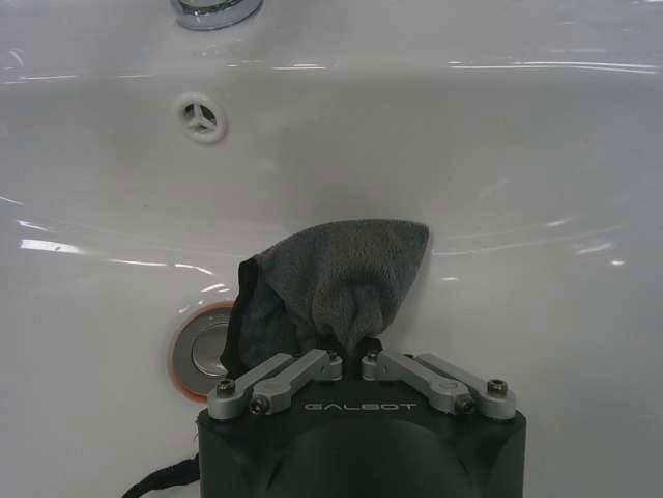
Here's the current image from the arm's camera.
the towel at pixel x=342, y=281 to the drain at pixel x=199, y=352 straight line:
4.5 inches
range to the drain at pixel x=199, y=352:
9.5 inches
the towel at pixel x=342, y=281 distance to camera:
7.0 inches
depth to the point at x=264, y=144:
8.3 inches
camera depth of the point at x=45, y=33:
9.0 inches
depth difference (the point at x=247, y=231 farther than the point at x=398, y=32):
2.6 inches
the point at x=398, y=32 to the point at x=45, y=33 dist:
7.9 inches
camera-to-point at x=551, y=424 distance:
8.4 inches
